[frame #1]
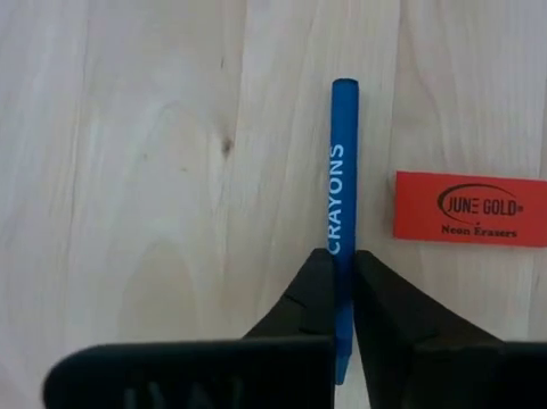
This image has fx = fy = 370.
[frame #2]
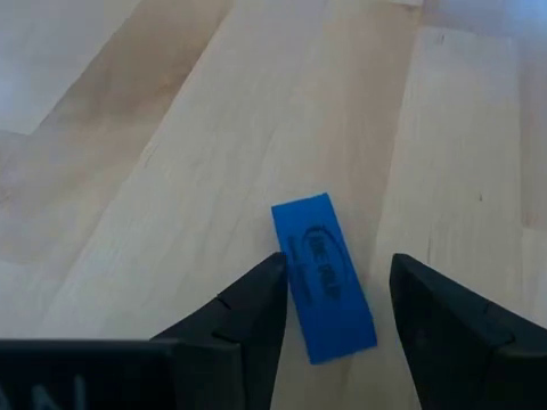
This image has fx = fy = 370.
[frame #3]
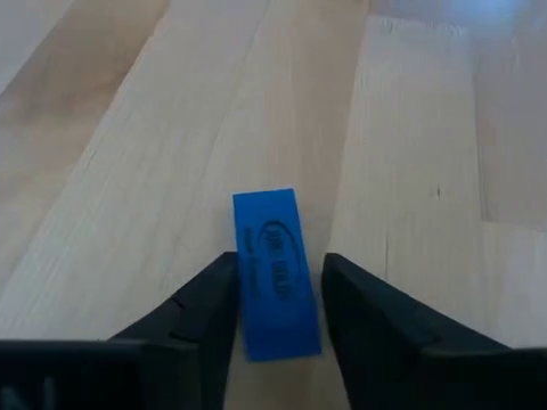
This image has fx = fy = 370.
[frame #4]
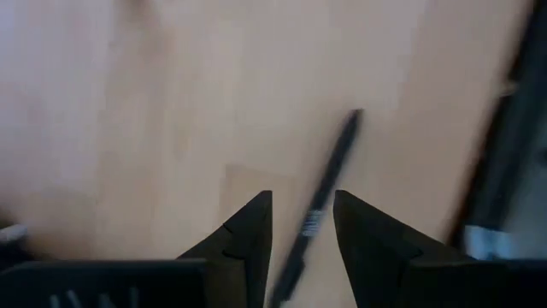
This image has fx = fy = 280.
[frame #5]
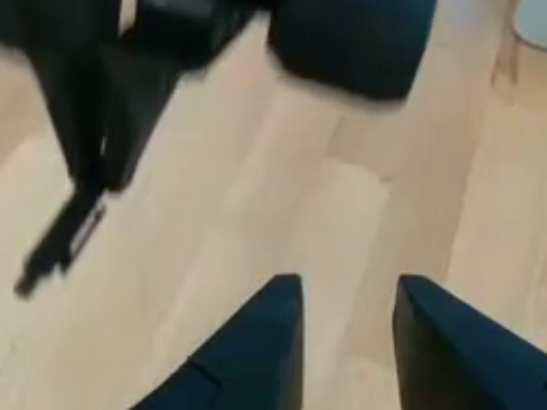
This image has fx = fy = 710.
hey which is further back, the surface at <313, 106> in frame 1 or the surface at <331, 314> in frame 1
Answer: For the surface at <313, 106> in frame 1 versus the surface at <331, 314> in frame 1, the deeper object is the surface at <313, 106> in frame 1.
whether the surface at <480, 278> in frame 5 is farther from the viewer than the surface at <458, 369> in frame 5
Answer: yes
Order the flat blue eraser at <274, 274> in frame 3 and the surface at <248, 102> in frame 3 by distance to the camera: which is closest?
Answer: Depth-wise, of the flat blue eraser at <274, 274> in frame 3 and the surface at <248, 102> in frame 3, the nearer is the flat blue eraser at <274, 274> in frame 3.
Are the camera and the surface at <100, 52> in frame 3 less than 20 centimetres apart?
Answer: yes
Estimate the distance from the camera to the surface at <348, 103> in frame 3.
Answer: The surface at <348, 103> in frame 3 sits 14.5 centimetres from the camera.
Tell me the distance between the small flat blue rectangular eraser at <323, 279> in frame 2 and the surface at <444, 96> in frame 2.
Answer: The distance of the small flat blue rectangular eraser at <323, 279> in frame 2 from the surface at <444, 96> in frame 2 is about 9.6 centimetres.
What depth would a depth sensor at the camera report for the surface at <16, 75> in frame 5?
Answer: The camera is separated from the surface at <16, 75> in frame 5 by 50.0 centimetres.
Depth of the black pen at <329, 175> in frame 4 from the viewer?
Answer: The scene depth at the black pen at <329, 175> in frame 4 is 17.1 centimetres.
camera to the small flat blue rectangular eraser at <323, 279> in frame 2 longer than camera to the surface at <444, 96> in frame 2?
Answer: no
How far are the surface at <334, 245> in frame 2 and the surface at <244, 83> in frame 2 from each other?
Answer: Taking depth into account, the surface at <334, 245> in frame 2 and the surface at <244, 83> in frame 2 are 8.7 centimetres apart.
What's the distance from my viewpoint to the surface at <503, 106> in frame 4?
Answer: The scene depth at the surface at <503, 106> in frame 4 is 15.1 centimetres.
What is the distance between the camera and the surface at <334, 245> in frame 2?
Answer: Judging by eye, the surface at <334, 245> in frame 2 is 11.5 centimetres from the camera.
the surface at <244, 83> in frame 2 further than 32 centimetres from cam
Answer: no
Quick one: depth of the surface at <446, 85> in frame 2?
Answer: The surface at <446, 85> in frame 2 is at a depth of 15.1 centimetres.
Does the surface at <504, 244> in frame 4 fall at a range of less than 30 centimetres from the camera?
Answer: yes
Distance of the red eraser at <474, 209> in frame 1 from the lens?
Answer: The distance between the lens and the red eraser at <474, 209> in frame 1 is 9.3 centimetres.
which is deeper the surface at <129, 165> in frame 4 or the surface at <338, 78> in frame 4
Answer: Of the surface at <129, 165> in frame 4 and the surface at <338, 78> in frame 4, the more remote from the camera is the surface at <129, 165> in frame 4.
